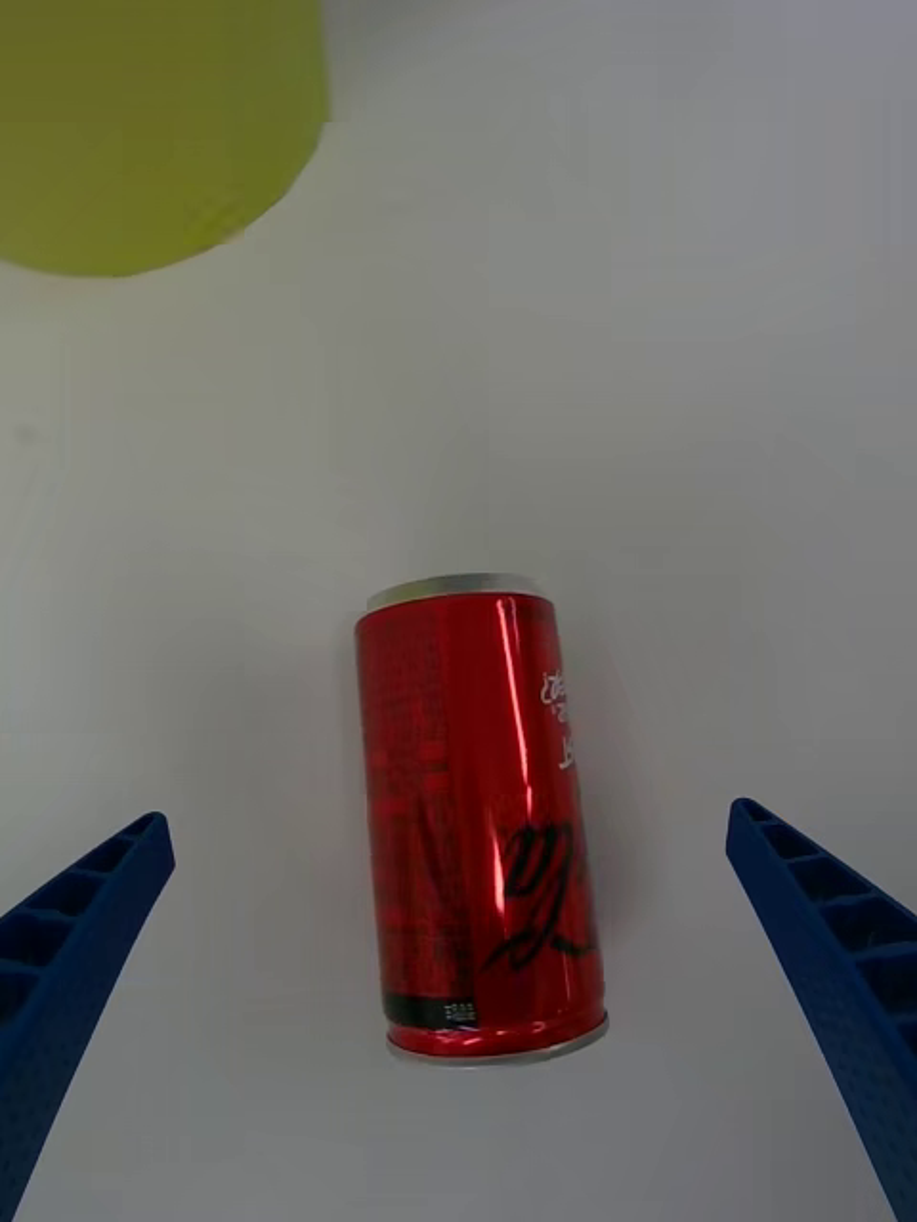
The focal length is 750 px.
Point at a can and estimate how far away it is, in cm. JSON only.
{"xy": [484, 831], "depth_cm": 16.4}
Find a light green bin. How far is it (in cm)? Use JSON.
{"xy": [155, 125], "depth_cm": 20.6}
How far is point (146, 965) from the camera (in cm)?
20.3
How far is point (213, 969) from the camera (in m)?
0.201
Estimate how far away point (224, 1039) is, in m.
0.197
